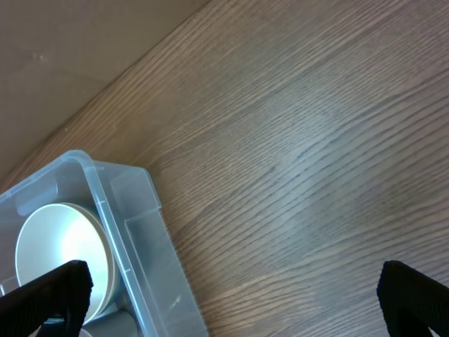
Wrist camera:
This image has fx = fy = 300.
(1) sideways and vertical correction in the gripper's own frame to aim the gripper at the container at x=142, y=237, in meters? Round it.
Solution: To line the gripper up with the container at x=142, y=237 in its own frame, it should move 0.12 metres to the left and 0.19 metres down.
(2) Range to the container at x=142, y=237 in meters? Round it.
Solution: Depth: 0.41 metres.
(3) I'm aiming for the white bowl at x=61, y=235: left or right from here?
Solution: Left, no doubt.
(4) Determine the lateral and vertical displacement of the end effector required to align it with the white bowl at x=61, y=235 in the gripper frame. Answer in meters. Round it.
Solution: The gripper should go 0.25 metres to the left and 0.20 metres down.
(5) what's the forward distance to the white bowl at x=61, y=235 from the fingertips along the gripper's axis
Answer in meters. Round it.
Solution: About 0.28 metres, forward only.
